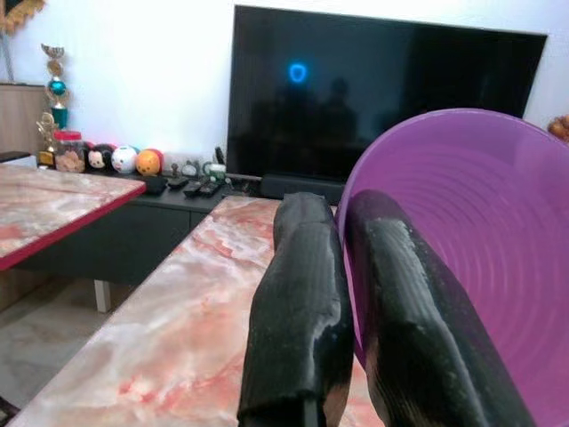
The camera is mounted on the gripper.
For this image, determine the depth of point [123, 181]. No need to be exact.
91 cm.

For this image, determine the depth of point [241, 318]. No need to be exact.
42 cm.

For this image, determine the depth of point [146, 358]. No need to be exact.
34 cm.

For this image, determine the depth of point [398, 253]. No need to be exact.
7 cm.

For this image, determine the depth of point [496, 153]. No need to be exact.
12 cm.

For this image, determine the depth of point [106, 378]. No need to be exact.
32 cm.

